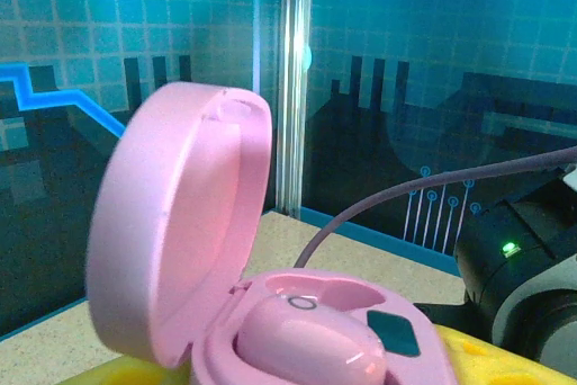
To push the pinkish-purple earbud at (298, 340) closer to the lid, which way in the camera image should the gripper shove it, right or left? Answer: left
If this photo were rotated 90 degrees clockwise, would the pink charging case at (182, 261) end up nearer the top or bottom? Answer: top
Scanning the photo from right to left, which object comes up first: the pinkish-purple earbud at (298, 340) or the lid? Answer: the pinkish-purple earbud
